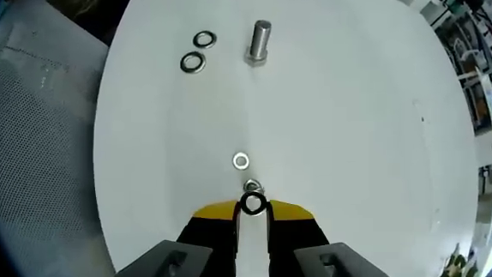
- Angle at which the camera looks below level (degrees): 78°
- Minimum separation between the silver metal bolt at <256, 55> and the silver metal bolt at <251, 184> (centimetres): 14.2 cm
